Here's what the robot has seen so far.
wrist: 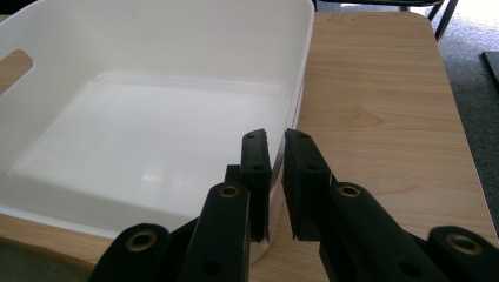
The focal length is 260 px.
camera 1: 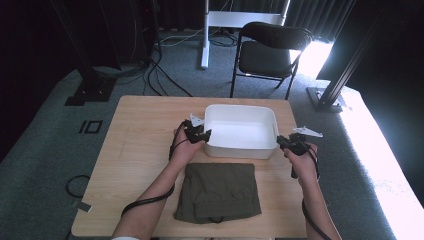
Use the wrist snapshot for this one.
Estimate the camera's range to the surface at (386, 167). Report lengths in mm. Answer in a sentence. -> The scene depth at the surface at (386, 167) is 201 millimetres.
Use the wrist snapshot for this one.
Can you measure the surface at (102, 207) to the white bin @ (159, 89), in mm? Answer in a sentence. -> The 3D distance between the surface at (102, 207) and the white bin @ (159, 89) comes to 141 millimetres.
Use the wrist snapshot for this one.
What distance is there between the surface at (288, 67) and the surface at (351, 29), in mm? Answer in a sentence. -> The distance of the surface at (288, 67) from the surface at (351, 29) is about 128 millimetres.
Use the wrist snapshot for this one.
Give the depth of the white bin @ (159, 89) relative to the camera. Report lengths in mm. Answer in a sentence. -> Measured from the camera, the white bin @ (159, 89) is 291 millimetres away.
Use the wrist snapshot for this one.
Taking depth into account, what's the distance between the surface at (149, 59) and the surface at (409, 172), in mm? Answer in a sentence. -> The real-world distance between the surface at (149, 59) and the surface at (409, 172) is approximately 279 millimetres.
